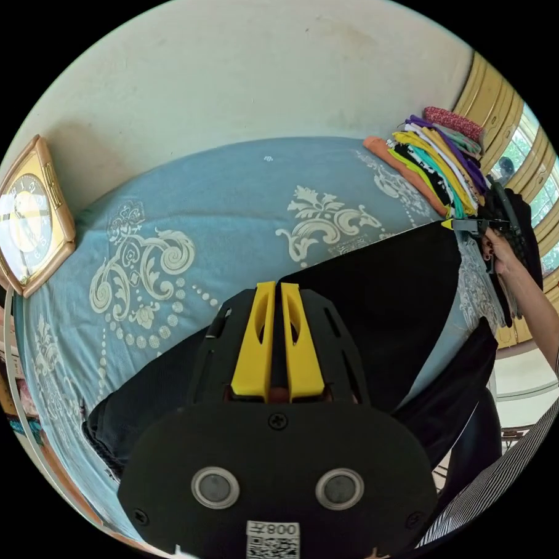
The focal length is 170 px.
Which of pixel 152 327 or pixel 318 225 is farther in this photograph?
pixel 318 225

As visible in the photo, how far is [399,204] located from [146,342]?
0.760 m

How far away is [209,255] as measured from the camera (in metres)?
0.310

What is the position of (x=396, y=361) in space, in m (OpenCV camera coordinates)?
(0.215, 0.146, 0.253)

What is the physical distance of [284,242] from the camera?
1.116 feet

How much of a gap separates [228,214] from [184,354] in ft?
0.932

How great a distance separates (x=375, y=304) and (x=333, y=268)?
105mm

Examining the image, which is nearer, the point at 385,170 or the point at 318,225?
the point at 318,225

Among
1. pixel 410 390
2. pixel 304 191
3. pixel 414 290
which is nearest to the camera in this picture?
pixel 410 390

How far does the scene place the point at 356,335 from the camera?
0.874 ft

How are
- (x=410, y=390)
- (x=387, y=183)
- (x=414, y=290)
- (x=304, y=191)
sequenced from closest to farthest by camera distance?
(x=410, y=390) → (x=414, y=290) → (x=304, y=191) → (x=387, y=183)

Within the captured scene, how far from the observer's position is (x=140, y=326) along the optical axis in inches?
9.49

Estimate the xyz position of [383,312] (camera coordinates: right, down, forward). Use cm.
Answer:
(19.8, 6.0, 29.0)

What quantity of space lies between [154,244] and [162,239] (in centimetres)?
2.0

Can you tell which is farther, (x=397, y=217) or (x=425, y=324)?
(x=397, y=217)

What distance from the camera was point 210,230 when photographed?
331mm

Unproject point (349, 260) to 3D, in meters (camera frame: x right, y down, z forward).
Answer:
(0.140, -0.039, 0.330)

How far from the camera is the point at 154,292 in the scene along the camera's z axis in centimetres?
26.9

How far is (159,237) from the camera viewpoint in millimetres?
313

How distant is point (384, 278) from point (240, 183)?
1.313 feet

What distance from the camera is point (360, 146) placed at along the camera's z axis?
0.630 meters

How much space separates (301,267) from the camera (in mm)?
324

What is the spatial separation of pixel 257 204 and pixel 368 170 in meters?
0.480
